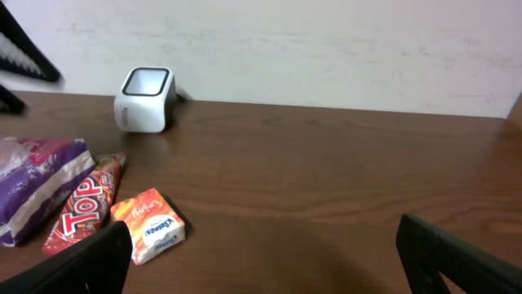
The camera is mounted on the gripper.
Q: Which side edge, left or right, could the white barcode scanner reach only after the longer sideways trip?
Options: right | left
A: right
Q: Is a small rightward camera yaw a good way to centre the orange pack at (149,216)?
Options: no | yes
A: no
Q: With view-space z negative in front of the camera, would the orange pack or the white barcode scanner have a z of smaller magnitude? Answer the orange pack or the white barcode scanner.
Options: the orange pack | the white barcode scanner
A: the orange pack
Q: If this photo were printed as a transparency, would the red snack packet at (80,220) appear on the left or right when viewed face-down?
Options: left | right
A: right
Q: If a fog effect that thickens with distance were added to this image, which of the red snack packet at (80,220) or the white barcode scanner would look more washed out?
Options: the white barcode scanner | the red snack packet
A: the white barcode scanner
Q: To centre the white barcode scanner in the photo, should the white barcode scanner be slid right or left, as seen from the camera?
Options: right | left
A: right
